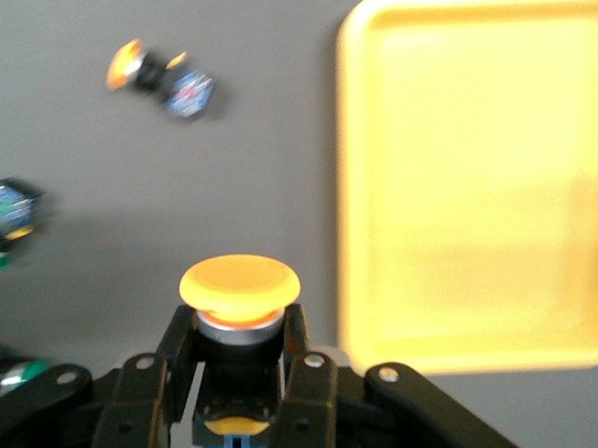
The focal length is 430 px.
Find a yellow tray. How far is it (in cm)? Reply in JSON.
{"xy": [474, 84], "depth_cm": 36.3}
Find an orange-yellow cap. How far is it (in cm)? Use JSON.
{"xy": [117, 78], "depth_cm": 34.3}
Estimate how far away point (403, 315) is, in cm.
41.4
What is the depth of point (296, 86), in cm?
36.6
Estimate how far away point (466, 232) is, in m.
0.395
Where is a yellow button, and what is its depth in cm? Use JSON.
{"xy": [237, 288], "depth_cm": 13.8}
